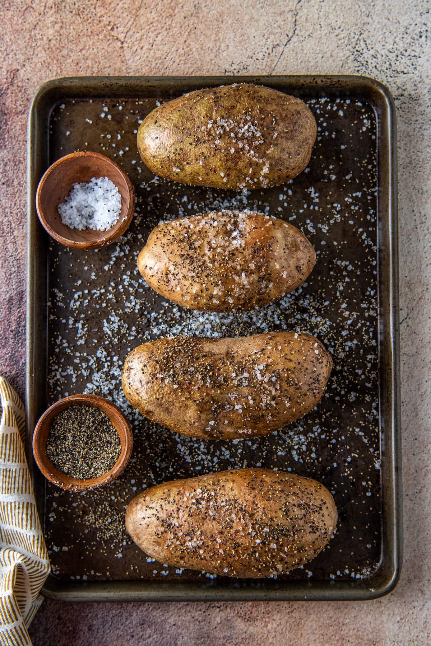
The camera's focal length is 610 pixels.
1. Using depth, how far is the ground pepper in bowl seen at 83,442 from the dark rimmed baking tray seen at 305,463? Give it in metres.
approximately 0.143 m
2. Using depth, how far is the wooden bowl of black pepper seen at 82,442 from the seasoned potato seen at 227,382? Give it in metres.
approximately 0.101 m
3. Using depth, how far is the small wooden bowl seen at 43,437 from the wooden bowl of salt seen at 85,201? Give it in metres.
approximately 0.152 m
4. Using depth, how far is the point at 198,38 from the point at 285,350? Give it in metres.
approximately 0.220 m
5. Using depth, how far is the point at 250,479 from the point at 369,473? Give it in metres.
approximately 0.083 m
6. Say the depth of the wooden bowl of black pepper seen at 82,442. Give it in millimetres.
approximately 385 mm
